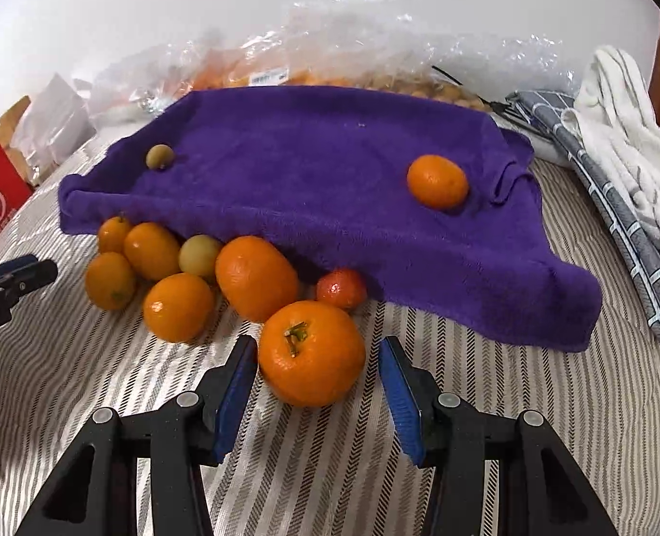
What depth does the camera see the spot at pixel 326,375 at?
8.8 cm

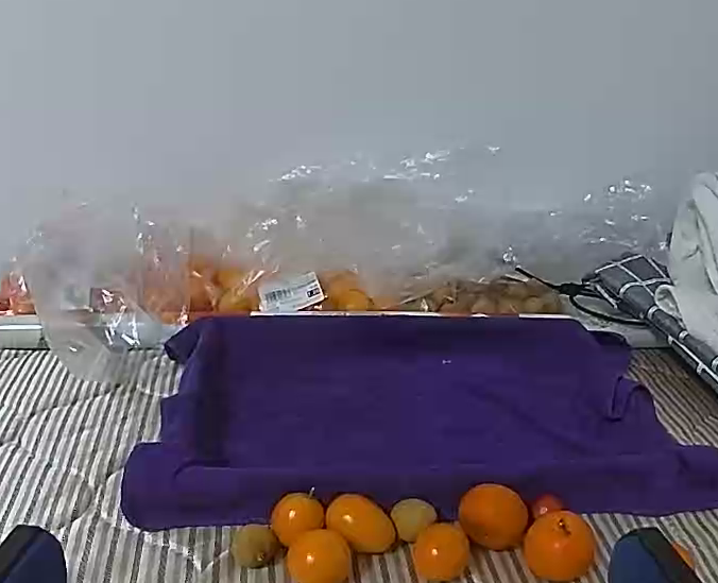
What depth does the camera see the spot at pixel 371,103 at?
63.7 cm

